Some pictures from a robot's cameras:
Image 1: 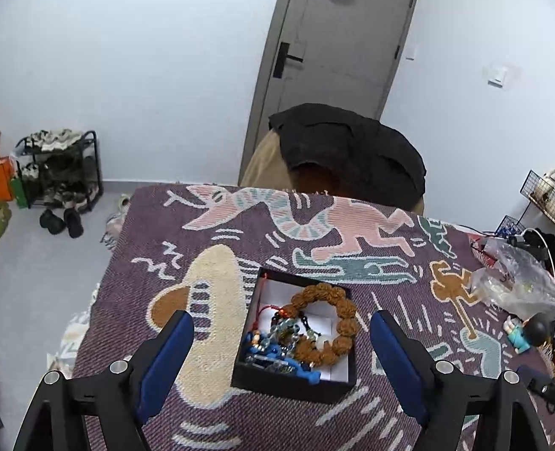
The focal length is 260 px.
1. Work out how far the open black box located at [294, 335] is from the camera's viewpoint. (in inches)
Approximately 9.7 inches.
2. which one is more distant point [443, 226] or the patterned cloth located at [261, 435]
Point [443, 226] is more distant.
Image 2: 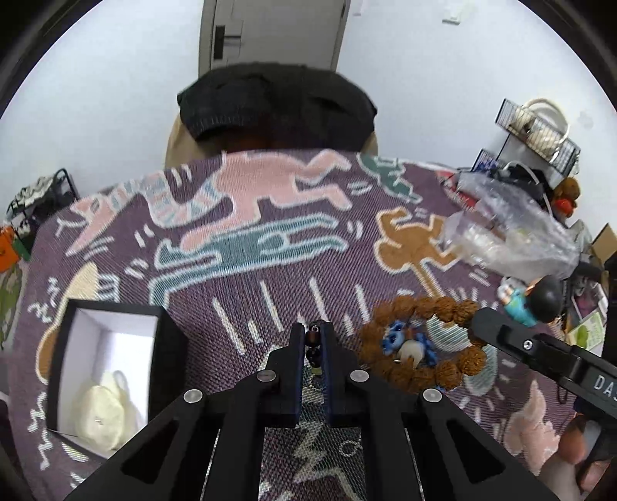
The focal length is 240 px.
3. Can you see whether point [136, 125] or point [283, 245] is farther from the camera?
Point [136, 125], it's more distant.
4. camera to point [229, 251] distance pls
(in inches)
9.6 inches or so.
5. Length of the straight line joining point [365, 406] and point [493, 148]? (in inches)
It comes to 36.7 inches.
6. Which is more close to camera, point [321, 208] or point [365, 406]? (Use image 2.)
point [365, 406]
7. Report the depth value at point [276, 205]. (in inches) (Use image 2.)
Close to 12.0 inches.
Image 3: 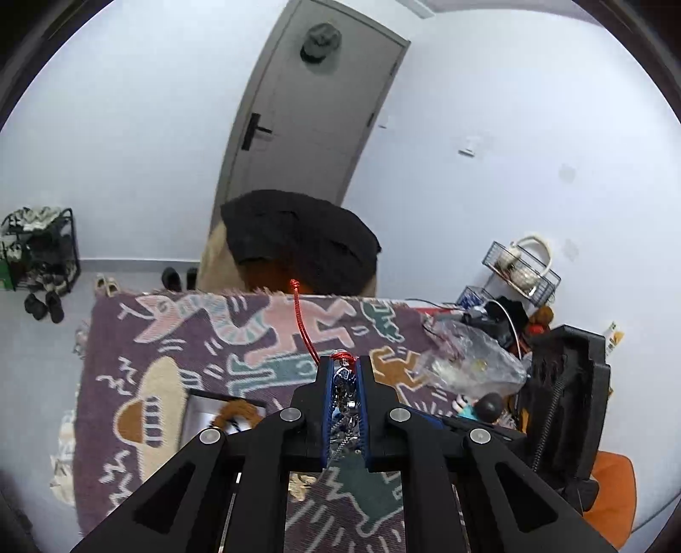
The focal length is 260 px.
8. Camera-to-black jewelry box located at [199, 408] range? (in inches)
Roughly 11.7 inches from the viewpoint.
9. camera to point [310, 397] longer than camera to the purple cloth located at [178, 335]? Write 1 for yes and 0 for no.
0
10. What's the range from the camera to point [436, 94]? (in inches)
Looks like 42.3 inches.
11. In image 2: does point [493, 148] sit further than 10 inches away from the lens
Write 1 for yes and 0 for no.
1
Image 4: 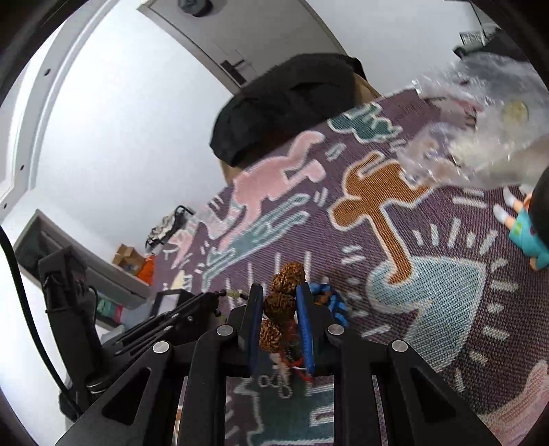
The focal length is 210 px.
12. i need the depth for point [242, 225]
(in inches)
I'd estimate 15.0 inches.
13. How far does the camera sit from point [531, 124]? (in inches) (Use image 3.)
The camera is 27.2 inches from point [531, 124].
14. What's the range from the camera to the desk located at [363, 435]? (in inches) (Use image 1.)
About 7.4 inches from the camera.
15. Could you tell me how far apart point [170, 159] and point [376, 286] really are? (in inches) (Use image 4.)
Estimated: 71.7 inches.
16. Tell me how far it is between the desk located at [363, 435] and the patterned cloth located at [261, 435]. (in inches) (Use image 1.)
I'd say 4.1 inches.
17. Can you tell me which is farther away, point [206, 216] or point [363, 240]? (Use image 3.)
That's point [206, 216].
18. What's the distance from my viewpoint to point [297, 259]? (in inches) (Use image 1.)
15.2 inches, roughly.
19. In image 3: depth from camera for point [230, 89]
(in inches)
40.4 inches or so.
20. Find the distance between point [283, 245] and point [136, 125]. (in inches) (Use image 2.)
About 59.3 inches apart.
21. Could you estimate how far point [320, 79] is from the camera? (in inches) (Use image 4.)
That's 16.2 inches.
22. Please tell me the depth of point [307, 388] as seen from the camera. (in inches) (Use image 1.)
Looks like 7.5 inches.
